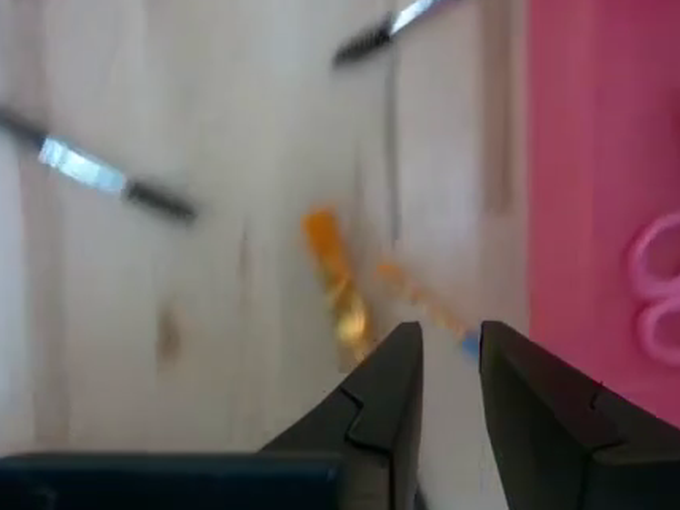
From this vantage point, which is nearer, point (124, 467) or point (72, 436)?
point (124, 467)

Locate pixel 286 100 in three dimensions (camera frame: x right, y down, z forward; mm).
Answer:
(-18, -54, 184)

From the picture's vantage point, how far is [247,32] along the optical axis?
0.183 meters

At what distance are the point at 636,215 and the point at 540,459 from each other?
5.66 inches

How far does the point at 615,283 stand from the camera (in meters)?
0.181

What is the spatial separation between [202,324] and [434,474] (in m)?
0.102

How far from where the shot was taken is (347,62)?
0.182 metres

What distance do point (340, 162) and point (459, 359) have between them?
8.4 cm

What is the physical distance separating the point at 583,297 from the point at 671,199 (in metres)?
0.050

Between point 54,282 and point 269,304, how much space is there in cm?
7.4

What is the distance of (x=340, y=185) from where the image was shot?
18.5 cm

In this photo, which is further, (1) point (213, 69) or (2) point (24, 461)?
(1) point (213, 69)

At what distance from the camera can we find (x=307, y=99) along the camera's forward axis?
18.3 centimetres

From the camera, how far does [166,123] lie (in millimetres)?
186

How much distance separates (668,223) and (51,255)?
0.220 metres

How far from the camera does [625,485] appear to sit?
48 mm

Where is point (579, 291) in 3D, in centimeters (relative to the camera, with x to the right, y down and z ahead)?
(8.9, 1.4, 18.2)

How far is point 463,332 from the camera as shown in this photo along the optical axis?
0.612 ft

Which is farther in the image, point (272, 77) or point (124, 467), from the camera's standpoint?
point (272, 77)

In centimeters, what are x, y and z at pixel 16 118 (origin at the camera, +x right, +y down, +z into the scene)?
(-10.8, -4.6, 18.7)

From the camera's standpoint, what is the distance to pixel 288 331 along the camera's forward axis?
189 mm
